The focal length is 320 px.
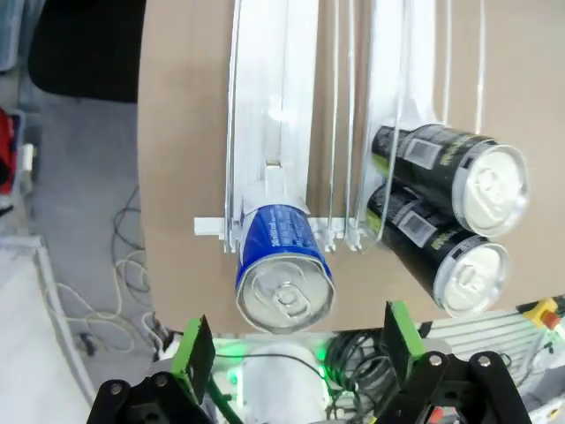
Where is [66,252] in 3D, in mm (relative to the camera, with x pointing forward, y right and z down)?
(1196, -1002, 106)

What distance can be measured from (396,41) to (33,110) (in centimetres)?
139.8

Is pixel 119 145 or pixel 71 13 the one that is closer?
pixel 71 13

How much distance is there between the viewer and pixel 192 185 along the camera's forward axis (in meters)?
0.276

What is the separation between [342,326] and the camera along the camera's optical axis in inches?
14.15

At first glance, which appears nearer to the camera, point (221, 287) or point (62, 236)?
point (221, 287)

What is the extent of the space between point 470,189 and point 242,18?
21.8 centimetres

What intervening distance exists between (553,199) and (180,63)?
0.485 meters

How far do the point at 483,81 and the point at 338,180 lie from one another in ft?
0.646

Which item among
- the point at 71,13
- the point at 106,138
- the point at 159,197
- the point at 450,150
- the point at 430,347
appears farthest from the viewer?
the point at 106,138

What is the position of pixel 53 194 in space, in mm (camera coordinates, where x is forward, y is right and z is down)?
(1101, -1007, -144)

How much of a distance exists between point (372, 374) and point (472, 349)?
28.3 centimetres

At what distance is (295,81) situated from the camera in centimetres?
25.0

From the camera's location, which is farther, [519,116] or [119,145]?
[119,145]

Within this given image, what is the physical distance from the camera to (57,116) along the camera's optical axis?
991 mm

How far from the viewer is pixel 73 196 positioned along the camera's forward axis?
3.669 feet

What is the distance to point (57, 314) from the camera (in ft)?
4.162

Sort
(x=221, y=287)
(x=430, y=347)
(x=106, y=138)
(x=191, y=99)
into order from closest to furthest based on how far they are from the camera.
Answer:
(x=430, y=347), (x=191, y=99), (x=221, y=287), (x=106, y=138)

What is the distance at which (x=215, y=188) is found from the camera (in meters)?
0.279

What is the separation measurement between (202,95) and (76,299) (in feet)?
4.856

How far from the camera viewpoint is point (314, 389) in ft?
1.535

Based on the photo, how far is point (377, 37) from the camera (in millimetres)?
243

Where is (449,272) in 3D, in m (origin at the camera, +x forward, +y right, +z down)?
(0.168, 0.093, 0.025)
